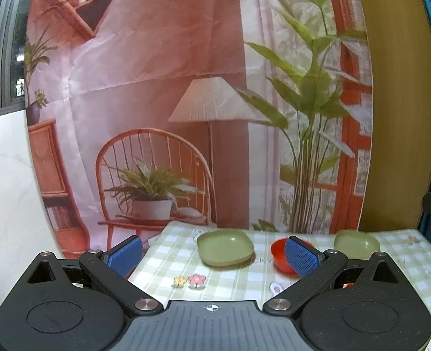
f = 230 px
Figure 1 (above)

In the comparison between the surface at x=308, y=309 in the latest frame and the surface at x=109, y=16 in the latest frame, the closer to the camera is the surface at x=308, y=309 in the latest frame.
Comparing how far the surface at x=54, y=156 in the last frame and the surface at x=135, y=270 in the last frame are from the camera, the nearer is the surface at x=135, y=270 in the last frame.
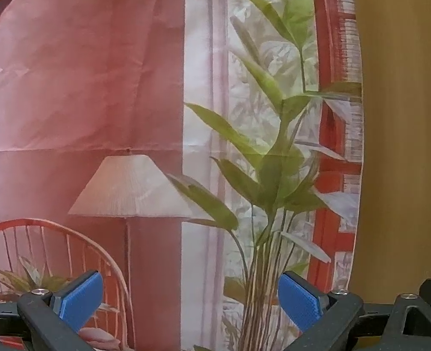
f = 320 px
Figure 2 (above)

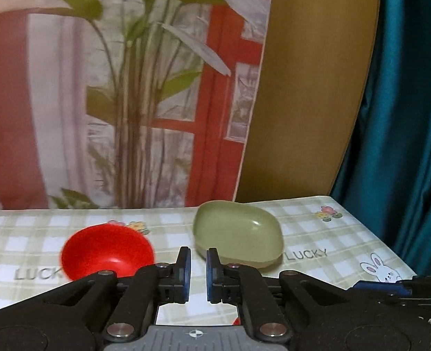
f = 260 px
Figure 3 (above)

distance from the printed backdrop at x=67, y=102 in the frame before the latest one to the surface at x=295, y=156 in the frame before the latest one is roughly 45.7 centimetres
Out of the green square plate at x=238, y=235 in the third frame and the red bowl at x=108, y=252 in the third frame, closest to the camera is the red bowl.
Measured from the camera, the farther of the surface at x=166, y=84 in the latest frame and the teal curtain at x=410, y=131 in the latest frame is the teal curtain at x=410, y=131 in the latest frame.
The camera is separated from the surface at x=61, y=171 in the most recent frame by 41.4 centimetres.
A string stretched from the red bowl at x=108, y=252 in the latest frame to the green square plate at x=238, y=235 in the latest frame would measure 21.7 centimetres.
